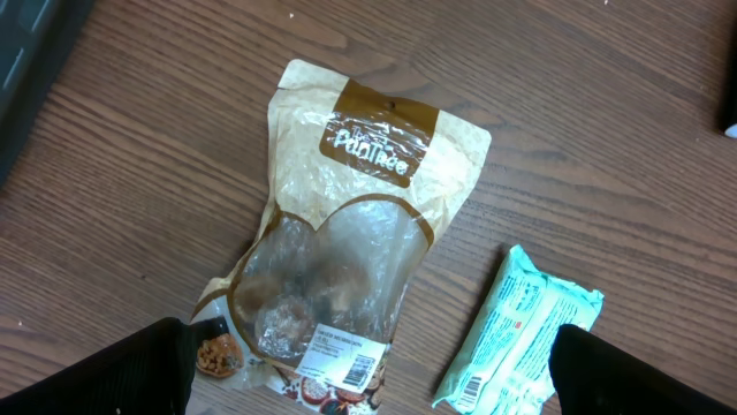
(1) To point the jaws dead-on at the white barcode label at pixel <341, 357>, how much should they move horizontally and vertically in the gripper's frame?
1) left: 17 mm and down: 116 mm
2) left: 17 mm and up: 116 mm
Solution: 1)
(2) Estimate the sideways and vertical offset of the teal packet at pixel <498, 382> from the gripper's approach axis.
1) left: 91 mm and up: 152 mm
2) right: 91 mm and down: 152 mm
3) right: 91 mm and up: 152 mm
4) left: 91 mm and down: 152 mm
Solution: 2)
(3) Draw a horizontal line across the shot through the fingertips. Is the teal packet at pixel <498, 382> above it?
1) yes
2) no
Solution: 2)
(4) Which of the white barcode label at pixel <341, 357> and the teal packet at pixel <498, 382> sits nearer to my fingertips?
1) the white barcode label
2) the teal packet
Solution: 1)
